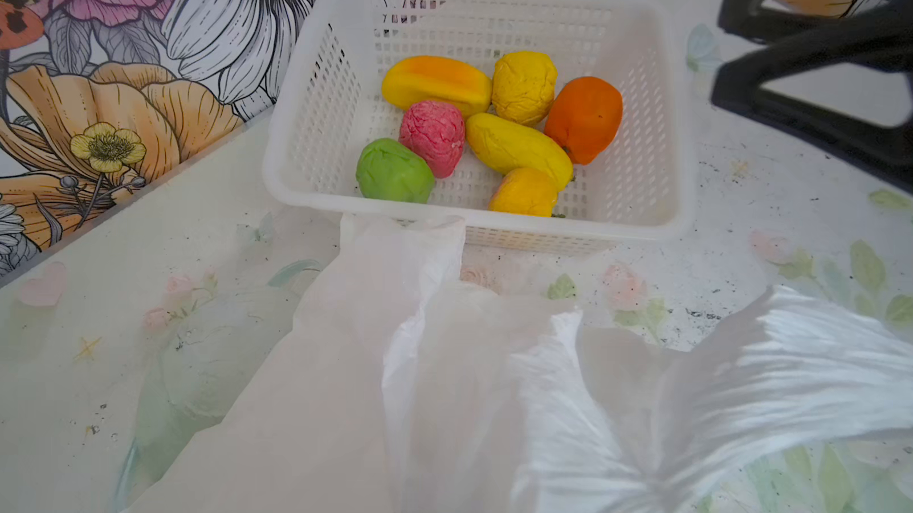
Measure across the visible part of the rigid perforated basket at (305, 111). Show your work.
True size: about 36.2 cm
Edges: (278, 100), (696, 129)
Size in the image = sqrt((696 - 278)^2 + (129 - 100)^2) = 419 px
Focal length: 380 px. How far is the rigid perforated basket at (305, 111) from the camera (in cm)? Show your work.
Depth = focal length * true size / size in the image = 380 * 36.2 / 419 = 32.8 cm
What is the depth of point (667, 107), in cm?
33.2
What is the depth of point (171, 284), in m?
0.408
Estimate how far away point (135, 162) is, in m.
0.453
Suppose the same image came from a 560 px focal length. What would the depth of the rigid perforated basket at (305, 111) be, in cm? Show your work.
Depth = focal length * true size / size in the image = 560 * 36.2 / 419 = 48.4 cm
